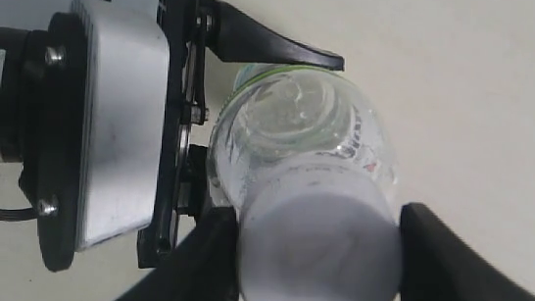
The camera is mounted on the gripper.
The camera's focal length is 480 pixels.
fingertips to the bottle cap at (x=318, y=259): 2 cm
